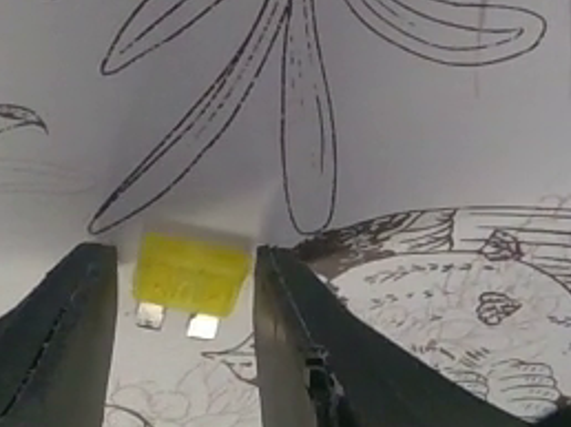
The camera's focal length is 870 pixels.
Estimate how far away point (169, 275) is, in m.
0.153
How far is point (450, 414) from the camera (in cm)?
7.8
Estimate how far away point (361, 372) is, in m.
0.090
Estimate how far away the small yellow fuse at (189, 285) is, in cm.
15.6
